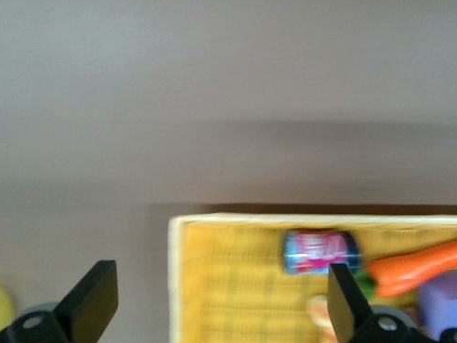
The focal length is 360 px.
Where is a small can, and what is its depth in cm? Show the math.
Position in the image: (310, 250)
Endpoints: (284, 252), (359, 252)
Apparent span = 359 - 284 = 75 px
Real span ≈ 8.0 cm
Depth = focal length · real span / apparent span = 360 · 8.0 / 75 = 38.4 cm
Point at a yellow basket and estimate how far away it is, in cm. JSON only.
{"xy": [236, 308], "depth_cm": 43.3}
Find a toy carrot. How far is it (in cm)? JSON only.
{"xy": [399, 273], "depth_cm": 39.7}
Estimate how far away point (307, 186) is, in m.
0.416
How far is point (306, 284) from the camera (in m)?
0.431
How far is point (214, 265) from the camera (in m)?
0.422
